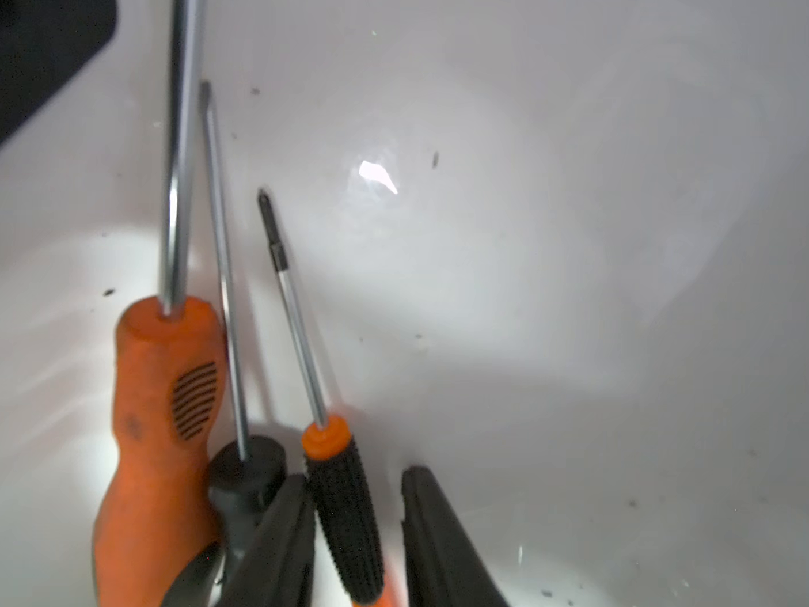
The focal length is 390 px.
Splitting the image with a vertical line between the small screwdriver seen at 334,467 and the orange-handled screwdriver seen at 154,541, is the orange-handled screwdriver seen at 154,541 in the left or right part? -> left
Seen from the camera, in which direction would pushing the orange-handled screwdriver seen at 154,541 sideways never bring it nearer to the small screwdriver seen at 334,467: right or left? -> left
